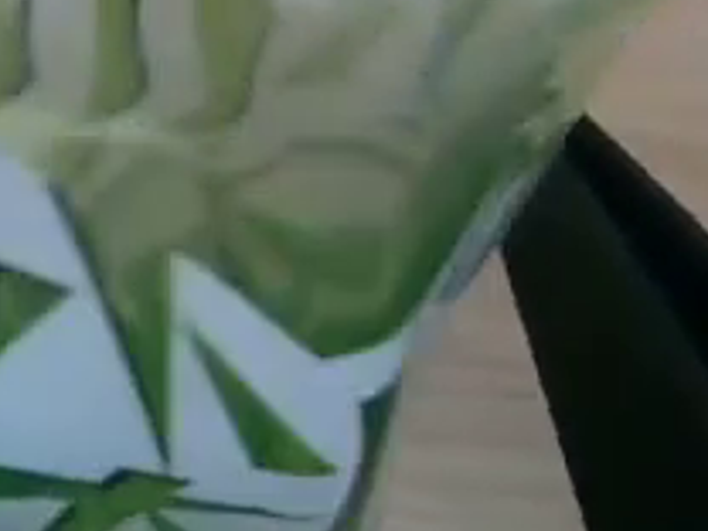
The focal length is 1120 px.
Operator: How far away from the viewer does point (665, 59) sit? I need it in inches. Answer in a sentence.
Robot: The camera sees point (665, 59) at a depth of 10.4 in.
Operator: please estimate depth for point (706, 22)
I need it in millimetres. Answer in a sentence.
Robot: Relative to the camera, point (706, 22) sits at a depth of 276 mm.
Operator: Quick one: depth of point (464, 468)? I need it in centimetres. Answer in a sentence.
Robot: Point (464, 468) lies at roughly 18.0 cm from the camera.
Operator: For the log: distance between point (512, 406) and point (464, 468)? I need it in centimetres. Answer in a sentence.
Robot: The direct distance between point (512, 406) and point (464, 468) works out to 1.6 cm.
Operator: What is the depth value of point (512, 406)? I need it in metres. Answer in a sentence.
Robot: From the viewpoint of this photo, point (512, 406) is 0.191 m away.
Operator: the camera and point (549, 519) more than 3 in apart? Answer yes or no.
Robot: Yes.
